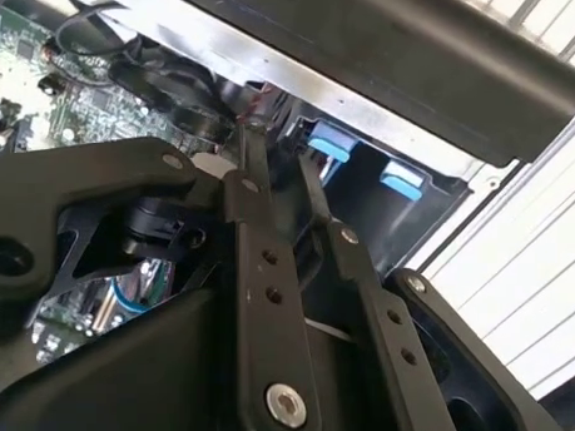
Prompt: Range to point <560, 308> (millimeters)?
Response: 424 millimeters

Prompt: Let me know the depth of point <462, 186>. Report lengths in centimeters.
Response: 19 centimeters

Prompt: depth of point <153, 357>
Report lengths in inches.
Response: 3 inches

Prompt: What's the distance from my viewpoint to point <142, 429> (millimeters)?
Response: 62 millimeters

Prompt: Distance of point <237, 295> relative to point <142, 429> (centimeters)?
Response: 3 centimeters

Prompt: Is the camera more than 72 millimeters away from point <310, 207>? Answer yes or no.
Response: yes

